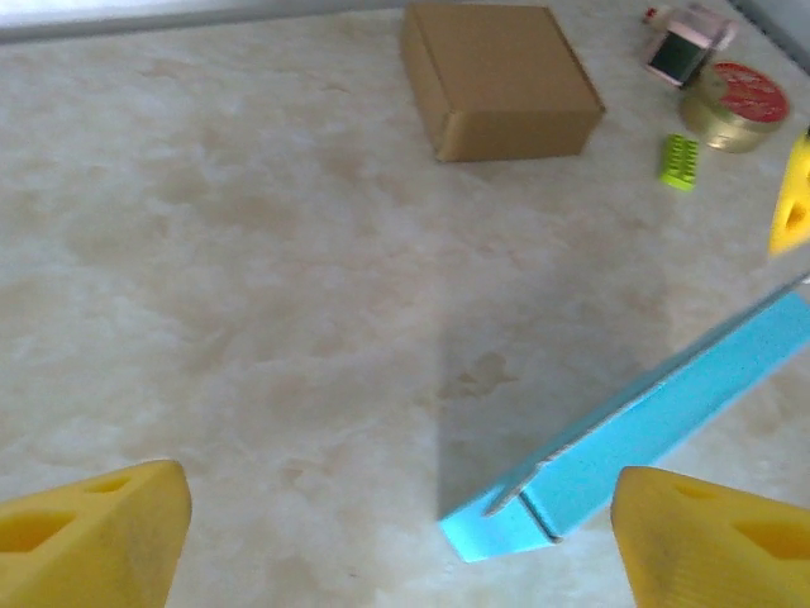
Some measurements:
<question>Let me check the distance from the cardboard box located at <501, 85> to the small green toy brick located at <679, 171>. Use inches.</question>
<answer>7.8 inches.</answer>
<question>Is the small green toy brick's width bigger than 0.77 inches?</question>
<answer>Yes.</answer>
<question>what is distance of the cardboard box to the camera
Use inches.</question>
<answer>17.0 inches.</answer>
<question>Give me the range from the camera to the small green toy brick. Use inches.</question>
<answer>18.8 inches.</answer>
